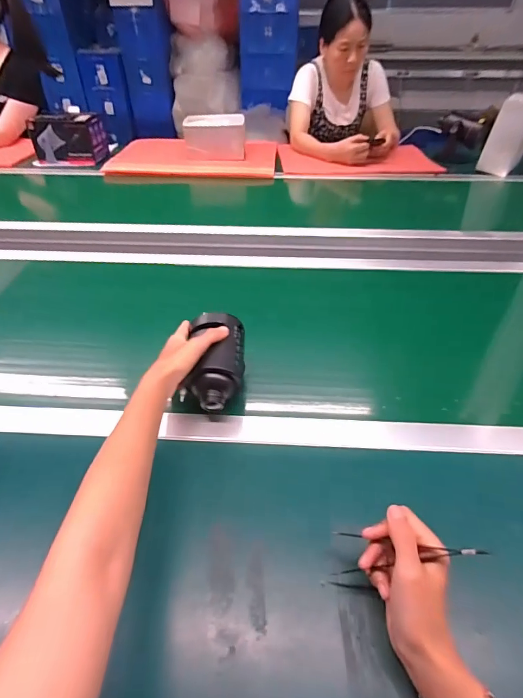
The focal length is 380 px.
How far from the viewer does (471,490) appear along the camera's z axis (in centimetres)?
46.6

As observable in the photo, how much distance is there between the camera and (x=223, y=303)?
0.667 meters

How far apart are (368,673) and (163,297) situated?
541 mm

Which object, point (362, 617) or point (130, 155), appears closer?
point (362, 617)

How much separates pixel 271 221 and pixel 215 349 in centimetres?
136.2

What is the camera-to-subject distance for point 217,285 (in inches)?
26.05

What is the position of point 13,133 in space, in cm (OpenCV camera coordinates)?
(-95.2, -82.9, 147.7)

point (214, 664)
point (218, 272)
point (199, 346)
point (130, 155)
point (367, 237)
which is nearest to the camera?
point (214, 664)

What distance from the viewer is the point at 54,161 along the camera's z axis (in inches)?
52.12

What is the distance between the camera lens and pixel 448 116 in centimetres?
129.5

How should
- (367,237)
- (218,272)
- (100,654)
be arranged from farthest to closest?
(367,237) → (218,272) → (100,654)

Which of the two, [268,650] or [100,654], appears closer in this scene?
[100,654]

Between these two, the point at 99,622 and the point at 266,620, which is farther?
the point at 266,620

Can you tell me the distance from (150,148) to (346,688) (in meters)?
1.437

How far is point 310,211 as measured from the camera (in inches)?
65.79

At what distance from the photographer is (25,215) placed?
1916 mm

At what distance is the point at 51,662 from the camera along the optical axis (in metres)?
0.207

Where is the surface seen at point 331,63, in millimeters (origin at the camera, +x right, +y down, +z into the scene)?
(247, -1009, 1360)

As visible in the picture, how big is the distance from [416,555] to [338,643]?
104mm

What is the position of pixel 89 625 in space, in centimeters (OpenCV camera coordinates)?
(-10.3, 16.6, 23.1)

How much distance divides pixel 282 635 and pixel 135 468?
190mm

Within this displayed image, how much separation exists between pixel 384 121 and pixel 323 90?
276mm

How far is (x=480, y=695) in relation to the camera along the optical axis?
260 mm
